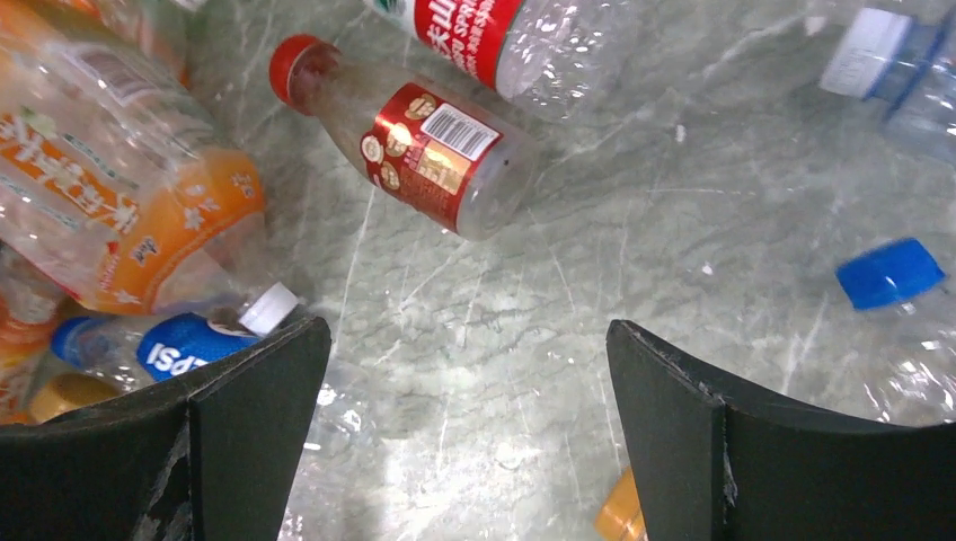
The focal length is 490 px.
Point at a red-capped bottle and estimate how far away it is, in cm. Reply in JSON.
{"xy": [440, 152], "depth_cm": 21.1}
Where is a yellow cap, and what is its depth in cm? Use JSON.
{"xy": [71, 391], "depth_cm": 30.0}
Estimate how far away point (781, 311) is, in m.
0.223
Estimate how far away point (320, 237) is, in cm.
28.8
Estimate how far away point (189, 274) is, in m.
0.245
